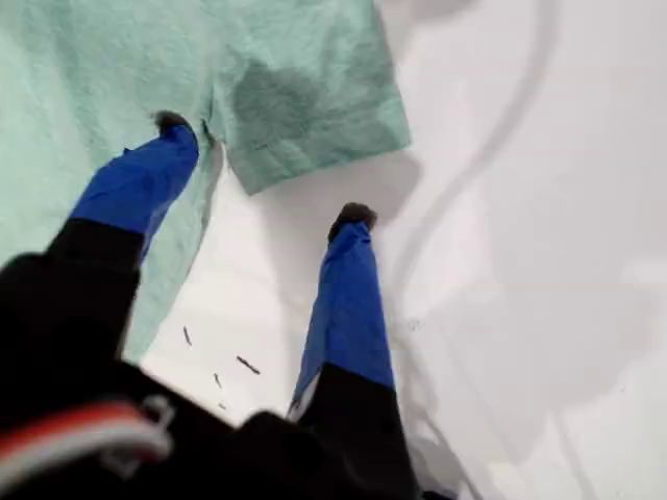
What's the camera-distance offset of the surface at 228,294 beyond the surface at 419,314? -> 0.038 meters.
I want to know how far the surface at 182,364 is from the camera. -> 0.315 meters.
How far apart, point to point, are the surface at 625,425 and the surface at 419,314? -> 0.107 meters.
Judging from the image, how far is the surface at 482,267 from the surface at 228,294? -> 0.138 meters.
